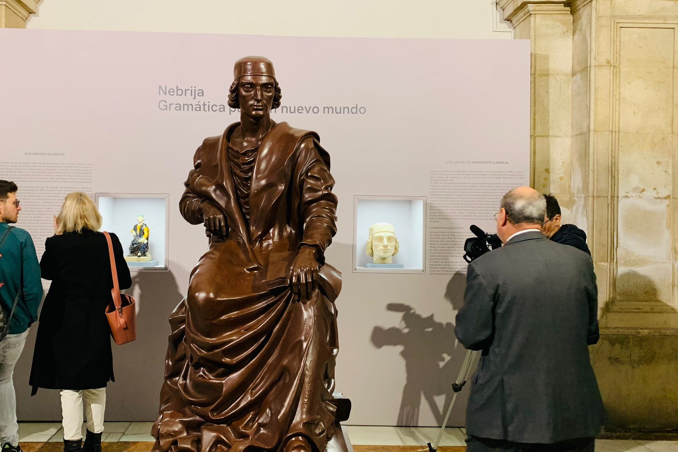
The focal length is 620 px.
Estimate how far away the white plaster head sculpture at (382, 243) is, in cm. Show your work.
Opposite edges: (382, 222), (382, 263)
Physical size ≈ 34.6 cm
Size in the image = 263 - 222 = 41 px
Depth = focal length × physical size / size in the image = 620 × 34.6 / 41 = 523.2 cm
